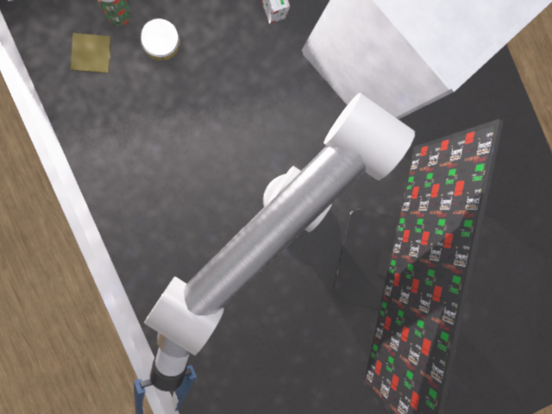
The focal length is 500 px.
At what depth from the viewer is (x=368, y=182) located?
1185 millimetres

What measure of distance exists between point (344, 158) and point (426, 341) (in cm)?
34.3

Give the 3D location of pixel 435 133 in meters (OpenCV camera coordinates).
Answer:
(0.378, -0.175, 1.208)

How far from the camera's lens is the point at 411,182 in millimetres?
1061

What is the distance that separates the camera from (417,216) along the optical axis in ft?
3.257

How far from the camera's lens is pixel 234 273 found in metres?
0.792

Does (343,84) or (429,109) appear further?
(429,109)

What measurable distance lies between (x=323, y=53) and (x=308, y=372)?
71.0cm

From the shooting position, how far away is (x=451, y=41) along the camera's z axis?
2.628ft

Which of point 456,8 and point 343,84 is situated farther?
point 343,84

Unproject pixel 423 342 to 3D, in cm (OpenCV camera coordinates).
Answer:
(24.6, 22.8, 85.6)

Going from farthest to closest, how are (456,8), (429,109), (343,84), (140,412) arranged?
(429,109)
(343,84)
(140,412)
(456,8)

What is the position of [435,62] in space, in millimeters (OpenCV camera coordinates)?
(248, -226, 797)

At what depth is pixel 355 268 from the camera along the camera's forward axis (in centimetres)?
116.8

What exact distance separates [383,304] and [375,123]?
1.544ft

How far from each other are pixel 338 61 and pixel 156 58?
0.399 m

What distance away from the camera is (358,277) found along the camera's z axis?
1168 millimetres

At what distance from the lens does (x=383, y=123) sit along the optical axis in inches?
28.99

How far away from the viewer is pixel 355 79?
1.043m

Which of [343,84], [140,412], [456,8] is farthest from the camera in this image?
[343,84]

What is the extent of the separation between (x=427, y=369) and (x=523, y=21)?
57.7cm

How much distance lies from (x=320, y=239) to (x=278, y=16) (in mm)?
513

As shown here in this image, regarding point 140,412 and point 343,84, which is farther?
point 343,84
